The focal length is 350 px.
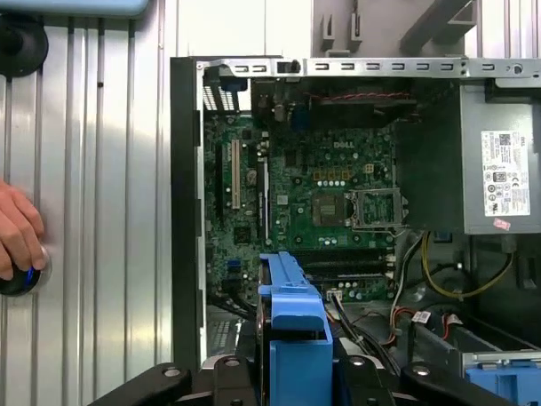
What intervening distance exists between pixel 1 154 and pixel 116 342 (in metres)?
0.292

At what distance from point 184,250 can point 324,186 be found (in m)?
0.225

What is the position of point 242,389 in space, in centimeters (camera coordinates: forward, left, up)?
(9.8, 0.8, -5.2)

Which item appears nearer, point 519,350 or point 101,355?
point 519,350

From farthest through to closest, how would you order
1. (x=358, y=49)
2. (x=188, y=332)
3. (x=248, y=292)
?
(x=358, y=49), (x=248, y=292), (x=188, y=332)

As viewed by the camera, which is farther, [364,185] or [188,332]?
[364,185]

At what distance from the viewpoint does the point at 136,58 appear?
0.468m

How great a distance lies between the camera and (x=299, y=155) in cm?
45.5

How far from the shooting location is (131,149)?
18.26 inches

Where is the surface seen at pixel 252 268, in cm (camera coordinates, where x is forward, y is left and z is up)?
(44.6, 2.3, -8.3)

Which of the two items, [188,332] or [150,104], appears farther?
[150,104]

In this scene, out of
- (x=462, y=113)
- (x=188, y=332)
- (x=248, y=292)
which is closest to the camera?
(x=188, y=332)

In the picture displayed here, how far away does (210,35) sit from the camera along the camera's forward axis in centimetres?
47.4

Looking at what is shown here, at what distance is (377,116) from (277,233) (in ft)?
0.605

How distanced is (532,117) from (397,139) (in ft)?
0.514

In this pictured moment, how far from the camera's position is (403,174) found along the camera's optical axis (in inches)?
17.48

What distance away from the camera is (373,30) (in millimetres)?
476

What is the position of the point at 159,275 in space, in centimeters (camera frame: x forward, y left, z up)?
(46.0, 14.6, -9.6)

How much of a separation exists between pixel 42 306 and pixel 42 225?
107 millimetres

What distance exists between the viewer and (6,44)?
434mm

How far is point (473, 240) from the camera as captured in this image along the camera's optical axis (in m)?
0.468

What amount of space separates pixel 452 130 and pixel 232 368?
314 millimetres

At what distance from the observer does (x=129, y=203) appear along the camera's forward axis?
46.2 centimetres
